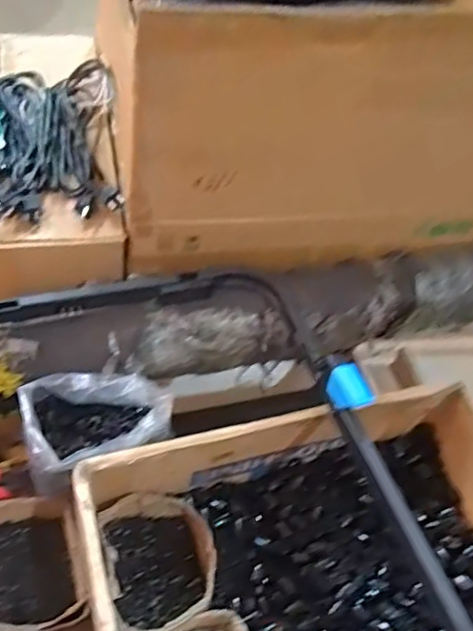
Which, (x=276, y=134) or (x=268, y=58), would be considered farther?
(x=276, y=134)

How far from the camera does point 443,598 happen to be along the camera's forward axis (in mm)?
725

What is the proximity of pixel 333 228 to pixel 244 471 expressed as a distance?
368 millimetres

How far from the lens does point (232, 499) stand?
0.802 meters

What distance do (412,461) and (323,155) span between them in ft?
1.417

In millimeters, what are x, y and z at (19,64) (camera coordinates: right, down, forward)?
(-391, -443, 1078)

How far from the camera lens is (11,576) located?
0.706m

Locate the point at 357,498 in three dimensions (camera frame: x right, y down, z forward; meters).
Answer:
(0.162, 0.253, 0.810)

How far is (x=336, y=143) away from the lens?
76.8 centimetres

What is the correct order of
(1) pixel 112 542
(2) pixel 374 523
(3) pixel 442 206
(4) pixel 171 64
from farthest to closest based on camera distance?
1. (3) pixel 442 206
2. (2) pixel 374 523
3. (1) pixel 112 542
4. (4) pixel 171 64

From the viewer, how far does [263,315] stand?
32.36 inches

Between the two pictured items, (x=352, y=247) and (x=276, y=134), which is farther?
(x=352, y=247)

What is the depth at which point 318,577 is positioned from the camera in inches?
29.41

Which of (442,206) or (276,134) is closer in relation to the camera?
(276,134)

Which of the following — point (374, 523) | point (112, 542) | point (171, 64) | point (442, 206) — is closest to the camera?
point (171, 64)

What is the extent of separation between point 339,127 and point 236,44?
0.581ft

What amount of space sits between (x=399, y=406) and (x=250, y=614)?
1.088ft

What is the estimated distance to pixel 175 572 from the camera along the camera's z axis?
2.350ft

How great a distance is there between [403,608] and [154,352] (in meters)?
0.448

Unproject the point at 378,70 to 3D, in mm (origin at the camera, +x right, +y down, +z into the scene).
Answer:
(149, -262, 702)

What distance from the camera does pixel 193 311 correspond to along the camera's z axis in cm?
79.8

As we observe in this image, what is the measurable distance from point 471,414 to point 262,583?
0.346 metres

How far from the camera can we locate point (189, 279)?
79.4cm
